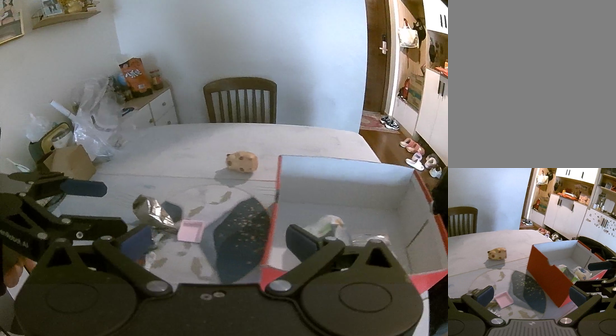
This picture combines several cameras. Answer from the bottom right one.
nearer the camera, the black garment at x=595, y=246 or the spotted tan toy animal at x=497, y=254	spotted tan toy animal
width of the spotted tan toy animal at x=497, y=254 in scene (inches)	1.9
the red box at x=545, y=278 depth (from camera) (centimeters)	37.3
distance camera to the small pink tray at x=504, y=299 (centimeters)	32.1
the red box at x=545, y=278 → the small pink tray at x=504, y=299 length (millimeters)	146
